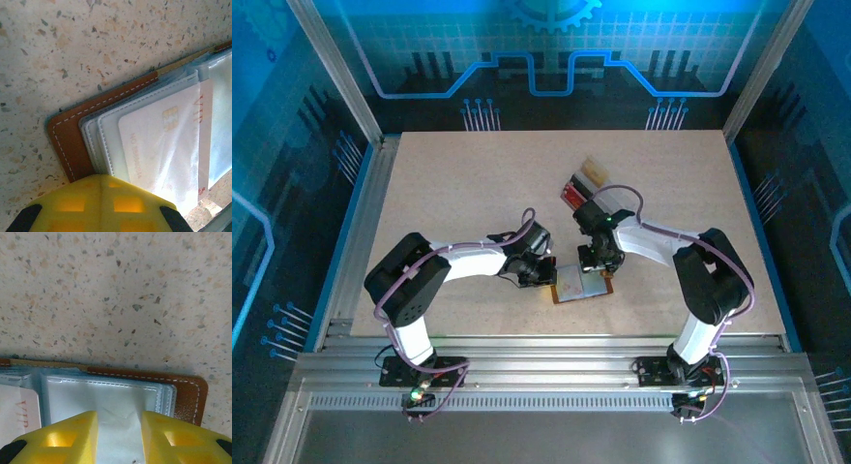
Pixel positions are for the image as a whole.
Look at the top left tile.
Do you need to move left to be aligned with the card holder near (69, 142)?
Yep.
